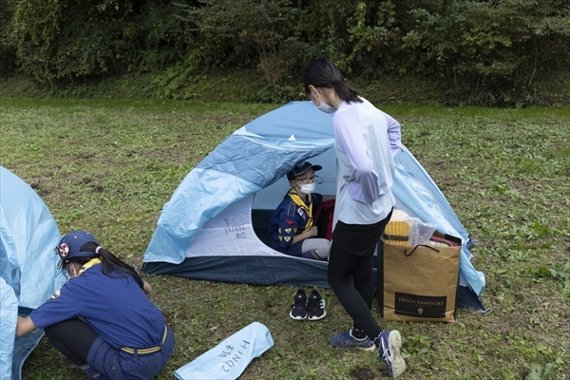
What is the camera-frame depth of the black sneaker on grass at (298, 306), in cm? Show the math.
Edge pixels: (299, 288), (299, 320)
Actual span parallel to the image plane ≈ 20.2 cm
Span in the image = 320 - 288 = 32 px
Focal length ≈ 550 px
Depth = focal length × actual span / span in the image = 550 × 20.2 / 32 = 347.2 cm
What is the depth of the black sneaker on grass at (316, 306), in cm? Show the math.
Edge pixels: (314, 289), (317, 320)
Actual span parallel to the image plane ≈ 19.8 cm
Span in the image = √((317 - 314)² + (320 - 289)²) = 31 px
Depth = focal length × actual span / span in the image = 550 × 19.8 / 31 = 351.3 cm
